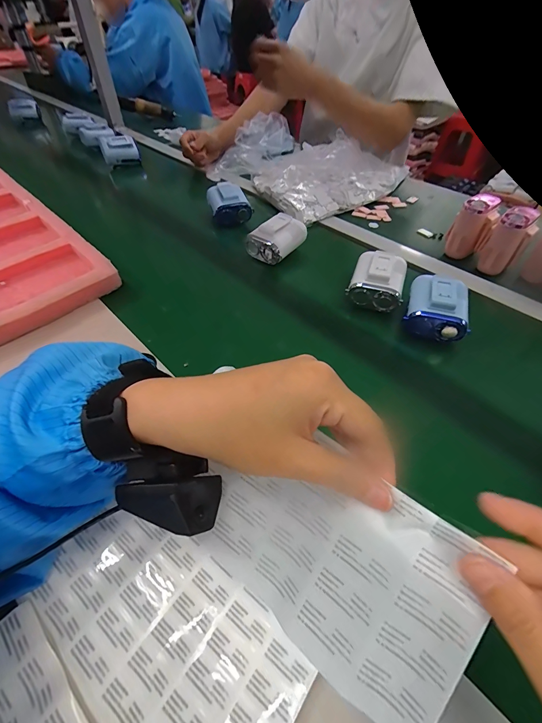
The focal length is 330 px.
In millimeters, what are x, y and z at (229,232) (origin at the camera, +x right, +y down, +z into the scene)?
(-81, -253, 645)

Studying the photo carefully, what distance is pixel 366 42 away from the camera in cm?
89.7

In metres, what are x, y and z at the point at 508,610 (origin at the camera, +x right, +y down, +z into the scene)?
(0.083, 0.087, 0.115)

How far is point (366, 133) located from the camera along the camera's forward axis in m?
0.89

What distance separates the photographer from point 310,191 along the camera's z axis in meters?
0.66

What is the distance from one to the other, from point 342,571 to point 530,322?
0.53 metres

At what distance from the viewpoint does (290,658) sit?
0.20 metres

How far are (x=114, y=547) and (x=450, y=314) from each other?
41.0cm

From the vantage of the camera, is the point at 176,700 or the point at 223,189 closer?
the point at 176,700

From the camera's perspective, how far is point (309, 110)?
3.365ft

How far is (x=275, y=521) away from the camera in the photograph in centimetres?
18.3

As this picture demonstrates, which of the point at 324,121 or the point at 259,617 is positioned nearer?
the point at 259,617

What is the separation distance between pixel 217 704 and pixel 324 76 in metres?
1.04

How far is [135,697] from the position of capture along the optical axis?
194 millimetres

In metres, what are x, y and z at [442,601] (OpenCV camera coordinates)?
(0.072, 0.101, 0.138)

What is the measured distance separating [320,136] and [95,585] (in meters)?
1.28

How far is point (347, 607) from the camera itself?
15.3cm

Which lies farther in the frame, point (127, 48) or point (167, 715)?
point (127, 48)

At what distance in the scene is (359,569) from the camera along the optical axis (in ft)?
0.51

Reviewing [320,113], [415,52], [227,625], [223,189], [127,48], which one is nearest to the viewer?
[227,625]

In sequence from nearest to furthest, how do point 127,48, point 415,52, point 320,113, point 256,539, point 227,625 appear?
point 256,539 < point 227,625 < point 415,52 < point 320,113 < point 127,48

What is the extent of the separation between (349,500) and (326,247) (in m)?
0.49

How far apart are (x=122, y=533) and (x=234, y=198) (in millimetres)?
555
